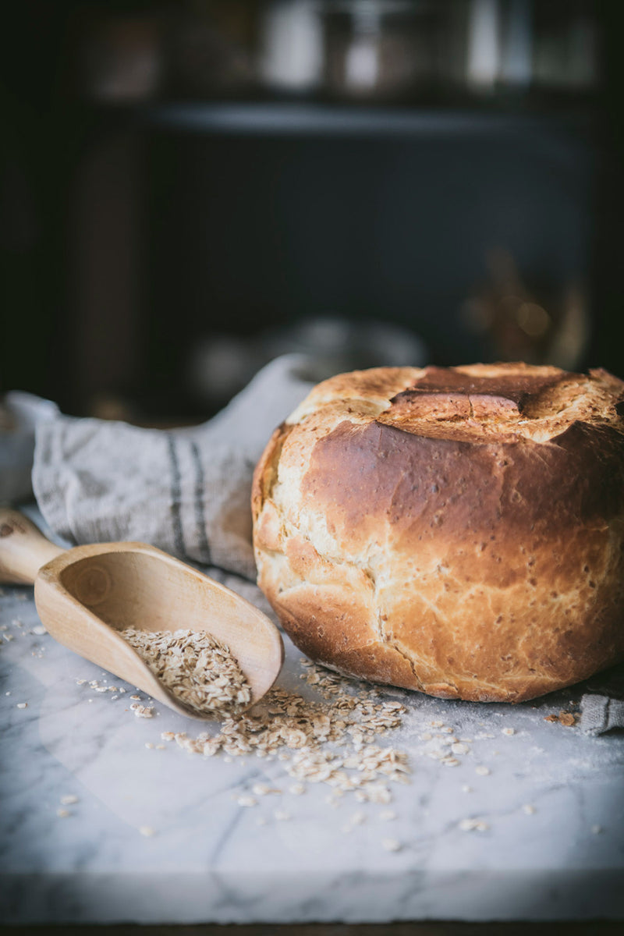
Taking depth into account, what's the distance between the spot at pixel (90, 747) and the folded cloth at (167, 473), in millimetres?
My estimate is 226 millimetres.
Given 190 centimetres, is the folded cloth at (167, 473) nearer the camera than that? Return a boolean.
True
